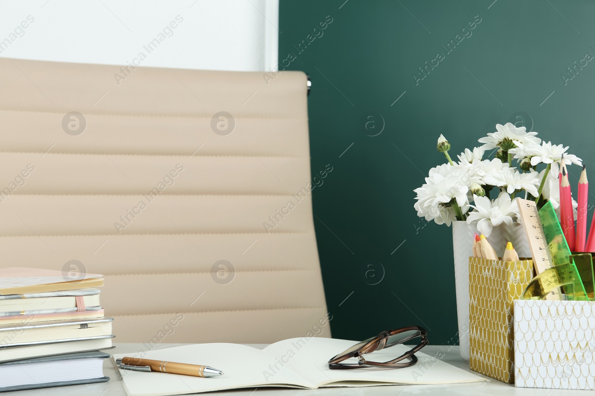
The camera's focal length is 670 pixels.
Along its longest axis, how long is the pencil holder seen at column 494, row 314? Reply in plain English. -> Probably 14.1cm.
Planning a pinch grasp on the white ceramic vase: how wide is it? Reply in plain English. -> About 10.4cm, judging by the image.
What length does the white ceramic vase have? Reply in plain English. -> around 18.4cm
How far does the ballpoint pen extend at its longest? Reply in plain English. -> That's around 12.7cm.
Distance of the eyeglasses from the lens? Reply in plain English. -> It's about 84.5cm away.
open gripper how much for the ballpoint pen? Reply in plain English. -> The ballpoint pen: about 1.3cm.
